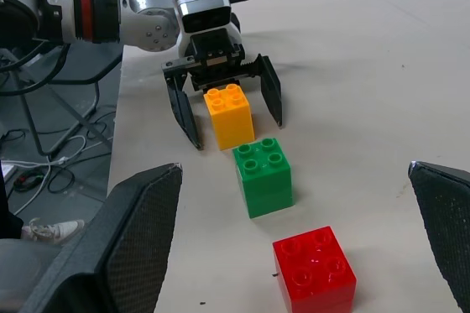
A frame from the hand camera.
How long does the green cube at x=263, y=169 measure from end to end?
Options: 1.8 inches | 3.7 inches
1.8 inches
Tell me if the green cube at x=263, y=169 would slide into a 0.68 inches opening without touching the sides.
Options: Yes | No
No
